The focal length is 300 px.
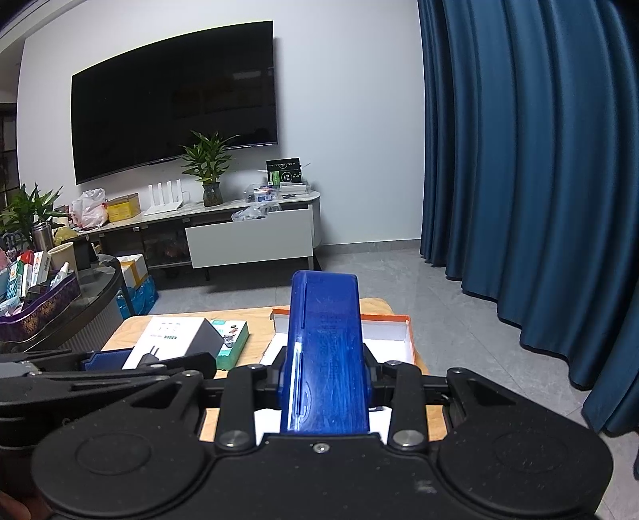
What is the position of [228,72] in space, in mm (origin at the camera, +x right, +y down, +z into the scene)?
(-534, -1212, 1343)

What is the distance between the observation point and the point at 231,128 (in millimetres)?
1500

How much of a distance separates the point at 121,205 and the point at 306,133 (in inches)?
47.03

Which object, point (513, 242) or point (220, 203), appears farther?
point (220, 203)

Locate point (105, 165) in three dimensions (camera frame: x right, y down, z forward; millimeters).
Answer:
(-1408, -764, 1454)

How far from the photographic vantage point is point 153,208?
1584 mm

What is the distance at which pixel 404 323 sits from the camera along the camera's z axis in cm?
46.2

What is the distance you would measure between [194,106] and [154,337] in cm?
176.8

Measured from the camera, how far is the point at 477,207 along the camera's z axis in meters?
1.241

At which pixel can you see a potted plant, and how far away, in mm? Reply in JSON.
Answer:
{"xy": [208, 168], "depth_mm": 1403}

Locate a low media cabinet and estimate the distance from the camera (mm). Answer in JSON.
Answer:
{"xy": [248, 234], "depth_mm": 1364}

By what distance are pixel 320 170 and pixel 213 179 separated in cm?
65.1

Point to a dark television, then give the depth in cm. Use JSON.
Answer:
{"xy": [173, 100], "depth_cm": 136.8}

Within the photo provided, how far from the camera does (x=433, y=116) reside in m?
1.442

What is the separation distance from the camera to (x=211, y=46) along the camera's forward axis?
1.244 meters

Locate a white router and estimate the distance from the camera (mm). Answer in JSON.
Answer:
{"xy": [163, 208], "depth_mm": 1567}

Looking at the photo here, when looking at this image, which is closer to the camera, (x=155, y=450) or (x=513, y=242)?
(x=155, y=450)

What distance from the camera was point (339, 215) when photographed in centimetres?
188.0

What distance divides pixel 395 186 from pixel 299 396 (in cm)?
190.9

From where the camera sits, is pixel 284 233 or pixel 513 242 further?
pixel 284 233

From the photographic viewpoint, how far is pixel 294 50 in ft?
4.500
